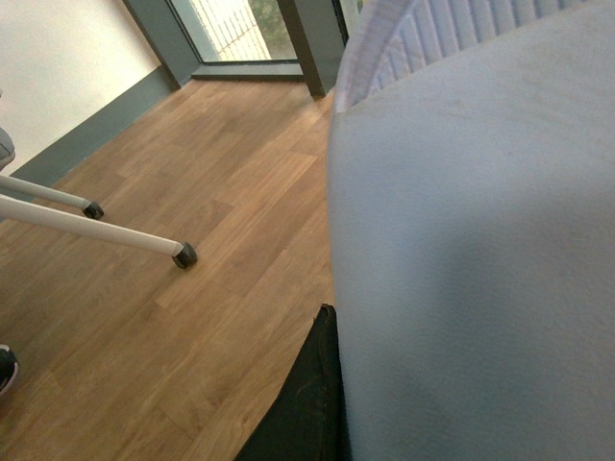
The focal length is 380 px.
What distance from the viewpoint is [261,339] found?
67.2cm

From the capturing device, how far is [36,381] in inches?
31.23

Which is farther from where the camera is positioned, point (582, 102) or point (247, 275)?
point (247, 275)

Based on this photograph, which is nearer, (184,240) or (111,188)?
(184,240)

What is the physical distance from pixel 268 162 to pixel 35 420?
77.3 cm

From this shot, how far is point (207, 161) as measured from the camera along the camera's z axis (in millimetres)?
1184

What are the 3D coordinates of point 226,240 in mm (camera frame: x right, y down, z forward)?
(-188, 10, 894)

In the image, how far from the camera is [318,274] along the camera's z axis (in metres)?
0.727

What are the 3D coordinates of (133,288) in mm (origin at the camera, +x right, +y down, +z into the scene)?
(-405, 122, 889)

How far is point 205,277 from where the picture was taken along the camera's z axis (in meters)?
0.833

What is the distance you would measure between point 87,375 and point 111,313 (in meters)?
0.142

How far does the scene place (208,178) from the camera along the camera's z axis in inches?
43.90

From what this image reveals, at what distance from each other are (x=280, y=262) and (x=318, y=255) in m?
0.083

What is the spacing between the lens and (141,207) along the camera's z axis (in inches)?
44.04

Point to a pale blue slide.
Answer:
(481, 250)

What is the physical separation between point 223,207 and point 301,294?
0.390 metres

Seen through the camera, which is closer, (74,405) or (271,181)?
(74,405)

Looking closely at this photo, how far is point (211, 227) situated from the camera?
0.948 metres
